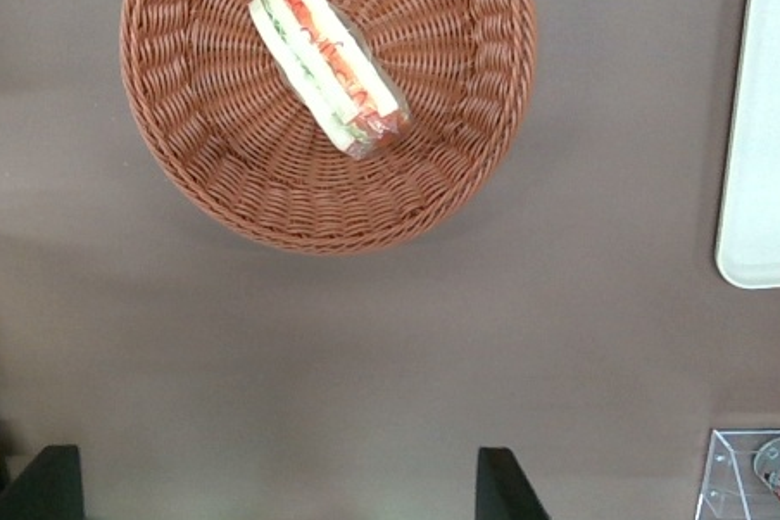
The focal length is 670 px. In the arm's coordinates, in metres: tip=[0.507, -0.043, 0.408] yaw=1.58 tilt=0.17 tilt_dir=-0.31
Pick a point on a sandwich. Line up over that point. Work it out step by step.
Sandwich: pixel (330, 63)
Going straight down, the gripper lands at: (343, 144)
Error right in the picture ≈ -0.004 m
Error up in the picture ≈ 0.071 m
Picture right, in the arm's axes = (cos(yaw), sin(yaw)) = (cos(1.58), sin(1.58)) = (-0.009, 1.000)
Picture up, in the arm's axes = (-sin(yaw), cos(yaw)) = (-1.000, -0.009)
Move = error right · picture right + error up · picture up = -0.004 · (-0.009, 1.000) + 0.071 · (-1.000, -0.009) = (-0.071, -0.005) m
Target = tip + move = (0.507, -0.043) + (-0.071, -0.005) = (0.436, -0.048) m
Distance to move = √((-0.071)² + (-0.005)²) = 0.071 m
Lined up to begin with (within 0.02 m)? 0.071 ≥ 0.02, so no
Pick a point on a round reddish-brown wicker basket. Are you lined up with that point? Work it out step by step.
Round reddish-brown wicker basket: pixel (207, 147)
Going straight down, the gripper lands at: (343, 144)
Error right in the picture ≈ -0.106 m
Error up in the picture ≈ 0.002 m
Picture right, in the arm's axes = (cos(yaw), sin(yaw)) = (cos(1.58), sin(1.58)) = (-0.009, 1.000)
Picture up, in the arm's axes = (-sin(yaw), cos(yaw)) = (-1.000, -0.009)
Move = error right · picture right + error up · picture up = -0.106 · (-0.009, 1.000) + 0.002 · (-1.000, -0.009) = (-0.001, -0.106) m
Target = tip + move = (0.507, -0.043) + (-0.001, -0.106) = (0.506, -0.149) m
Distance to move = √((-0.001)² + (-0.106)²) = 0.106 m
Lined up (within 0.02 m)? 0.106 ≥ 0.02, so no
